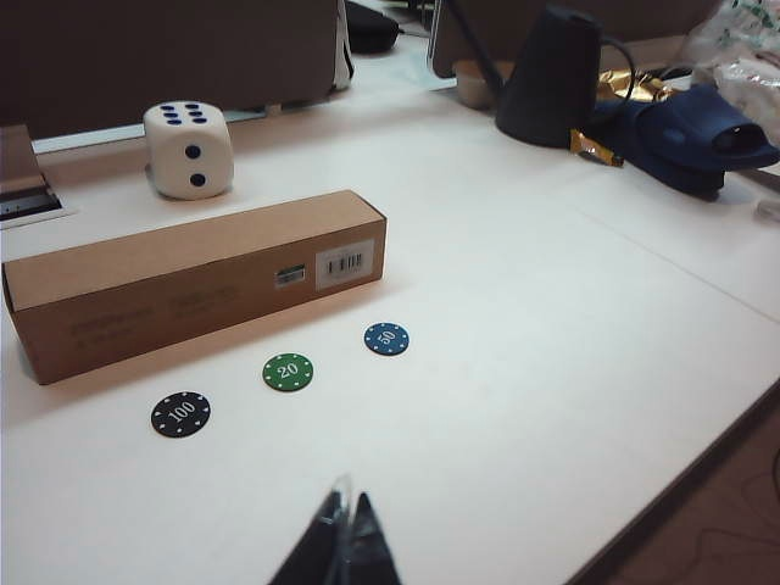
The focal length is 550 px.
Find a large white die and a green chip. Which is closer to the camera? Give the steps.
Large white die: at (188, 139), depth ≈ 57.4 cm
Green chip: at (288, 372), depth ≈ 42.8 cm
Depths: 42.8 < 57.4
Closer: green chip
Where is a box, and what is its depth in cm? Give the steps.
Location: (93, 305)
Opposite edges: (15, 325), (384, 245)
Size in the image = √((384 - 15)² + (325 - 245)²) = 378 px
True size ≈ 28.9 cm
Depth = focal length · true size / size in the image = 550 · 28.9 / 378 = 42.1 cm
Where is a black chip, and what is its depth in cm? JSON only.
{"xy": [179, 414], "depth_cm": 38.8}
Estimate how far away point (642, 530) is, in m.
0.371
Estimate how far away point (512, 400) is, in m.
0.432
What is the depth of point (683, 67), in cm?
129.0
